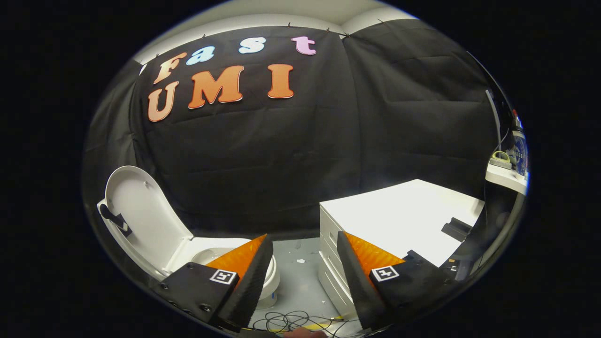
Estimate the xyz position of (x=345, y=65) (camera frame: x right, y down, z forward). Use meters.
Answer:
(0.322, -0.992, 0.865)

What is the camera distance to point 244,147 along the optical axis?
3.019ft

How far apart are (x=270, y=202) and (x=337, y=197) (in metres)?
0.51

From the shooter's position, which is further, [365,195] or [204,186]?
[204,186]

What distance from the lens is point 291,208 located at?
1.11 metres

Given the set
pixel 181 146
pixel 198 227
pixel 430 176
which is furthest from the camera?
pixel 198 227

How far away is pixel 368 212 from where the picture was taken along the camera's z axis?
1.250 ft

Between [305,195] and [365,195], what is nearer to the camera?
[365,195]

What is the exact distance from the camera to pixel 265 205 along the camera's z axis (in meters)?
1.06

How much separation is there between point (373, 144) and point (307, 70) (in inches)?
31.01

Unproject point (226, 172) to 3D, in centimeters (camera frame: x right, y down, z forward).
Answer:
(-51.9, -1.9, 93.2)

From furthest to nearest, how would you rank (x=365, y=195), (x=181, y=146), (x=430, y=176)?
(x=181, y=146), (x=430, y=176), (x=365, y=195)

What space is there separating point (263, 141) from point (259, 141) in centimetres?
2.5

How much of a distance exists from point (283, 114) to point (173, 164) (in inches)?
35.61

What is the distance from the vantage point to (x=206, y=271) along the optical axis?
6.6 centimetres

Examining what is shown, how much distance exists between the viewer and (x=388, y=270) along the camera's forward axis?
0.07m

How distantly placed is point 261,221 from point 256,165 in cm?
49.4

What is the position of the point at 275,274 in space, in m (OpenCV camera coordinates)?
(-0.096, 0.386, 0.414)

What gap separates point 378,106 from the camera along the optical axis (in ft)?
2.86

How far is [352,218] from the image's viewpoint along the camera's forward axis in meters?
0.36

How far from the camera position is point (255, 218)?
106.9 centimetres

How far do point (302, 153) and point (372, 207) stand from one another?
2.345 ft

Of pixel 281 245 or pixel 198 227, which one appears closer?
pixel 281 245
